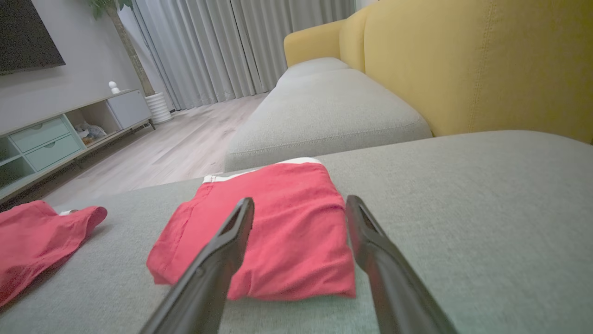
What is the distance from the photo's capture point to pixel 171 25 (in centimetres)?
306.8

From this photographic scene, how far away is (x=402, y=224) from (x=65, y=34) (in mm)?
3389

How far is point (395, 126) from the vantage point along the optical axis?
1.817ft

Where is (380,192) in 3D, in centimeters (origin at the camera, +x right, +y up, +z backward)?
(9.4, -0.8, -25.9)

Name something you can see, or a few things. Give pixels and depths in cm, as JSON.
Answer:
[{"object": "low sideboard", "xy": [56, 135], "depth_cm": 169.1}]

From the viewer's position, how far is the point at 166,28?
121.28 inches

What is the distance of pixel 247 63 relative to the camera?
3.276m

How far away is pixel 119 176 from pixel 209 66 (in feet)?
7.790

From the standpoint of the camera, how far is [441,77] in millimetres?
521

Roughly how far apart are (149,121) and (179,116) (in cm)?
49.4

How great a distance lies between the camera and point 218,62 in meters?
3.278

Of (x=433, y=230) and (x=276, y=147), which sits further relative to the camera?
(x=276, y=147)

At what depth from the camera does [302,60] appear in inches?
101.45

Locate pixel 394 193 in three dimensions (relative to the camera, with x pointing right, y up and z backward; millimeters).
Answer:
(108, -8, -253)

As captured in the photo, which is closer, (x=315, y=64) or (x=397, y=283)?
(x=397, y=283)

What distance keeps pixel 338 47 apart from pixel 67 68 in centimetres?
268.8

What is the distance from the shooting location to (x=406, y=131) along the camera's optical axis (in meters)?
0.552

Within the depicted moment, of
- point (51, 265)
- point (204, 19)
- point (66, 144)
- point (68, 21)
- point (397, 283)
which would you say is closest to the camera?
point (397, 283)
